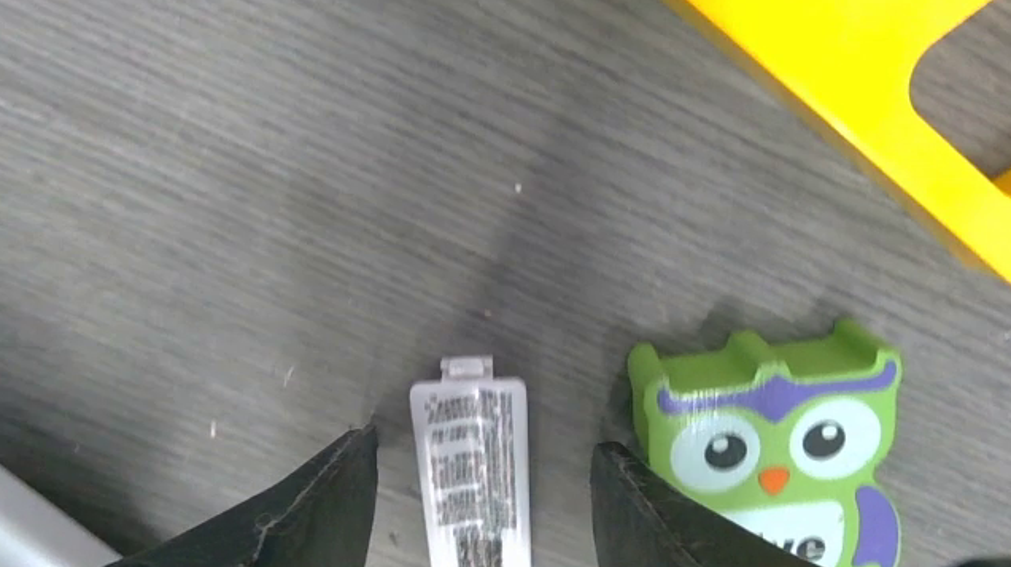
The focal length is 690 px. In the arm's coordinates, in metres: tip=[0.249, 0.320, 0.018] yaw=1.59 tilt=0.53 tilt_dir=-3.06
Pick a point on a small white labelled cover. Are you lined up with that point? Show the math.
Small white labelled cover: pixel (469, 483)
Where the gripper would land: (481, 447)
Offset right in the picture: about -0.002 m
Offset up in the picture: about -0.009 m
Picture right, in the arm's axes = (cos(yaw), sin(yaw)) = (cos(1.59), sin(1.59)) = (-0.019, 1.000)
Picture up, in the arm's axes = (-sin(yaw), cos(yaw)) = (-1.000, -0.019)
Move = offset right * picture right + offset up * picture up = -0.002 * (-0.019, 1.000) + (-0.009) * (-1.000, -0.019) = (0.009, -0.002) m
Goal = tip + move = (0.249, 0.320) + (0.009, -0.002) = (0.258, 0.318) m
Length of the move = sqrt(0.009^2 + (-0.002)^2) = 0.009 m
Lined up (within 0.02 m)? 0.009 < 0.02, so yes
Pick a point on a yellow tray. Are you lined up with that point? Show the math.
Yellow tray: pixel (930, 134)
Where the gripper would land: (481, 447)
Offset right in the picture: about 0.075 m
Offset up in the picture: about 0.067 m
Picture right, in the arm's axes = (cos(yaw), sin(yaw)) = (cos(1.59), sin(1.59)) = (-0.019, 1.000)
Picture up, in the arm's axes = (-sin(yaw), cos(yaw)) = (-1.000, -0.019)
Move = offset right * picture right + offset up * picture up = 0.075 * (-0.019, 1.000) + 0.067 * (-1.000, -0.019) = (-0.068, 0.074) m
Goal = tip + move = (0.249, 0.320) + (-0.068, 0.074) = (0.181, 0.394) m
Length of the move = sqrt((-0.068)^2 + 0.074^2) = 0.100 m
Lined up (within 0.02 m)? 0.100 >= 0.02, so no
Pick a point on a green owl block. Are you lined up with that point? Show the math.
Green owl block: pixel (771, 451)
Where the gripper would land: (481, 447)
Offset right in the picture: about 0.057 m
Offset up in the picture: about 0.008 m
Picture right, in the arm's axes = (cos(yaw), sin(yaw)) = (cos(1.59), sin(1.59)) = (-0.019, 1.000)
Picture up, in the arm's axes = (-sin(yaw), cos(yaw)) = (-1.000, -0.019)
Move = offset right * picture right + offset up * picture up = 0.057 * (-0.019, 1.000) + 0.008 * (-1.000, -0.019) = (-0.009, 0.057) m
Goal = tip + move = (0.249, 0.320) + (-0.009, 0.057) = (0.240, 0.377) m
Length of the move = sqrt((-0.009)^2 + 0.057^2) = 0.058 m
Lined up (within 0.02 m)? 0.058 >= 0.02, so no
